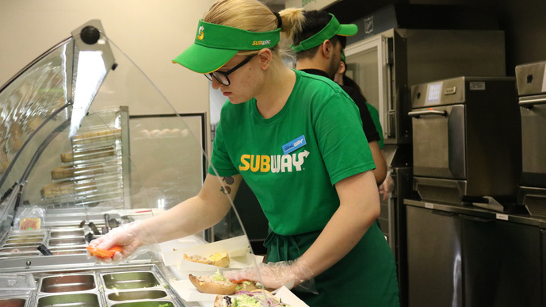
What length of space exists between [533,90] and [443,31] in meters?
1.56

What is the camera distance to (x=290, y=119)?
61.9 inches

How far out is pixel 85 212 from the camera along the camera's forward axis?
3067 millimetres

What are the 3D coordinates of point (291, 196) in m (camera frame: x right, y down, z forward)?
(0.05, 0.12, 1.57)

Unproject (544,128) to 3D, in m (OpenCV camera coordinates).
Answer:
(1.36, -0.13, 2.76)

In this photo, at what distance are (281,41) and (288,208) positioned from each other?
0.50 metres

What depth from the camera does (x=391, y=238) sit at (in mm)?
4196

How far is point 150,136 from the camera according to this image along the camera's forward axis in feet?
4.76

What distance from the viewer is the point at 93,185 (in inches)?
99.1

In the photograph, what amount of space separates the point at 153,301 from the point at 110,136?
0.61 meters

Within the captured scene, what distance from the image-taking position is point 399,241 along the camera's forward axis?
4.16 metres

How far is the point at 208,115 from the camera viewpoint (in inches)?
247

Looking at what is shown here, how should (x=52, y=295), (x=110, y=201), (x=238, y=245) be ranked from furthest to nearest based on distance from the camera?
(x=110, y=201), (x=52, y=295), (x=238, y=245)

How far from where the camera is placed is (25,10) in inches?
228

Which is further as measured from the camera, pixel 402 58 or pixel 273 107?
pixel 402 58

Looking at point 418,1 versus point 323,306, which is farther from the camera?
point 418,1

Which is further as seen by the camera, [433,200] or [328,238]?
[433,200]

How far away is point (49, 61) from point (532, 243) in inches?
99.9

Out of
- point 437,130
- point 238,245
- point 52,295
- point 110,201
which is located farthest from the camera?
point 437,130

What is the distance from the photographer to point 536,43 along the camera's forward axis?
13.5 feet

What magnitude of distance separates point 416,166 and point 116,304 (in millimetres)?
2745

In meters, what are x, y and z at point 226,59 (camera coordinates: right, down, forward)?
(-0.12, -0.24, 1.42)

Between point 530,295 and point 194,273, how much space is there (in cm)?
222
